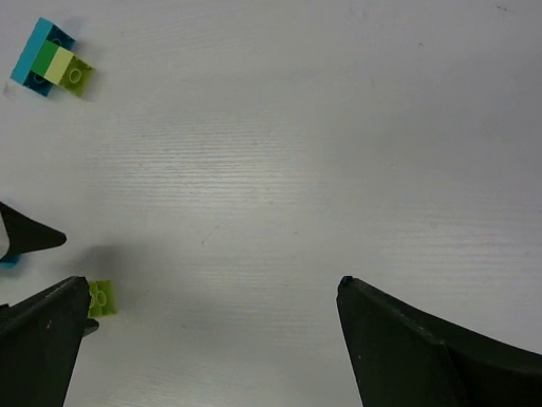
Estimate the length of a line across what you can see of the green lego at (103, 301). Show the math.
Actual size ~ 2.9 cm
Endpoints: (103, 280), (103, 315)
Size in the image = 315 - 280 = 35 px
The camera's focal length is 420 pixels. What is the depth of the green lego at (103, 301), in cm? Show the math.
Distance from the camera = focal length * actual size / size in the image = 420 * 2.9 / 35 = 34.8 cm
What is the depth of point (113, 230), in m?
0.367
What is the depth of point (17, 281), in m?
0.401
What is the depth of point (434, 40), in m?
0.288
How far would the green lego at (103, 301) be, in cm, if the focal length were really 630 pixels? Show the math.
Distance from the camera = focal length * actual size / size in the image = 630 * 2.9 / 35 = 52.2 cm
